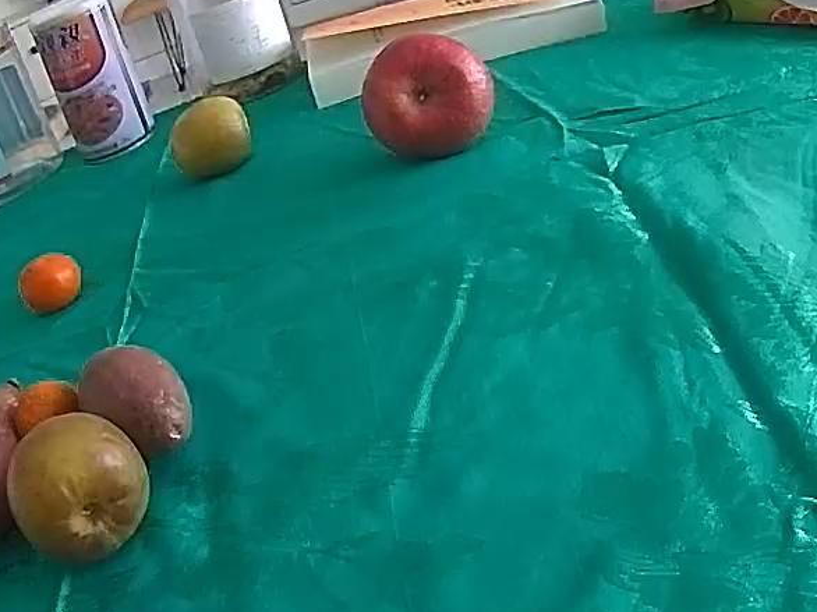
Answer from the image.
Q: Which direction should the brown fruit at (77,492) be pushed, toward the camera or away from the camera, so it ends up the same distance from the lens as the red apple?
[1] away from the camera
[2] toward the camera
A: 1
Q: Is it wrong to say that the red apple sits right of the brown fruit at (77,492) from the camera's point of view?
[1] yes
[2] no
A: 2
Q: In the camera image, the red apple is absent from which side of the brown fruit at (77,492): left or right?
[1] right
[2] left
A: 2
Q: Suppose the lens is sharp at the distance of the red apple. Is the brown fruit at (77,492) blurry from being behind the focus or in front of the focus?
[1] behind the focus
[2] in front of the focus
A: 2
